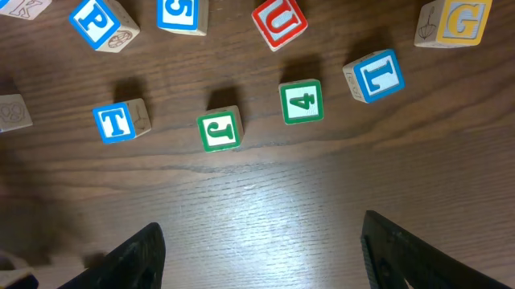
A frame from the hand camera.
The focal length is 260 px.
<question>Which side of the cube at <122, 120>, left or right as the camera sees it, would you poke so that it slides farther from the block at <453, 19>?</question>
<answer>right</answer>
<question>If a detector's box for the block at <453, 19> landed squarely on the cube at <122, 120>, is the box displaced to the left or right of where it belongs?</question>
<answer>left</answer>
